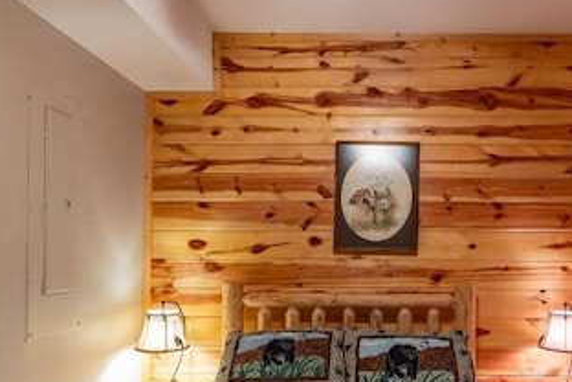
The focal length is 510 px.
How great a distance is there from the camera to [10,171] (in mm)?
2186

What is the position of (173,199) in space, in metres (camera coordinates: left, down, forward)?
(0.66, 0.07, 3.29)

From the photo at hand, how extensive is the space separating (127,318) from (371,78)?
200 cm

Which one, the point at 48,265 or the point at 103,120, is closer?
the point at 48,265

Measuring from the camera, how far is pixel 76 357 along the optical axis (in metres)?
2.53

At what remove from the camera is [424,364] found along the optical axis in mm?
2437

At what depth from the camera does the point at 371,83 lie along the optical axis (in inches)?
123

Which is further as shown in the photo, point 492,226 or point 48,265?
point 492,226

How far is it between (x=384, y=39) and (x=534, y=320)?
190cm

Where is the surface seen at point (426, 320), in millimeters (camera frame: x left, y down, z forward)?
(-838, 767, 2895)

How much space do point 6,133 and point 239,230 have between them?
1.35 metres

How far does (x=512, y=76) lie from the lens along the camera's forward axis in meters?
3.01

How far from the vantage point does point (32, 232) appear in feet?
7.52

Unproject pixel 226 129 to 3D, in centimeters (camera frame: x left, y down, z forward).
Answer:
(34, -36, 328)

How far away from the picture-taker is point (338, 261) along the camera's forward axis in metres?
3.06

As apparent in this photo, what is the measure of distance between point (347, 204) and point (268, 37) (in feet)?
3.66

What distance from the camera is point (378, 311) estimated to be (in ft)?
9.41

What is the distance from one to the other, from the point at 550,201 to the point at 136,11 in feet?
7.77

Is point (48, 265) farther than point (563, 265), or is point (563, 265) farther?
point (563, 265)

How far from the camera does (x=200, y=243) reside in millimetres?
3231

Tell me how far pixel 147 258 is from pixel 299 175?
105 centimetres
